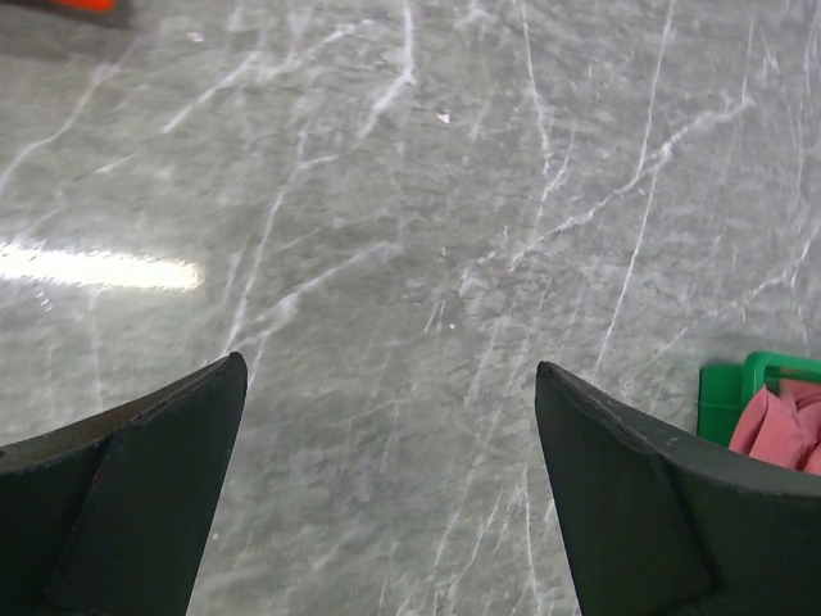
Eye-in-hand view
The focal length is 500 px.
What's the approach distance from the fingertips to the green tray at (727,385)? Tell me briefly.

15.3 centimetres from the fingertips.

If you want to line up with the cloth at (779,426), is it a left or a right move? Tell me briefly.

My answer: right.

fingertips to the cloth, forward component along the tool axis only? Answer in a sentence.

The cloth is 10.2 centimetres ahead.

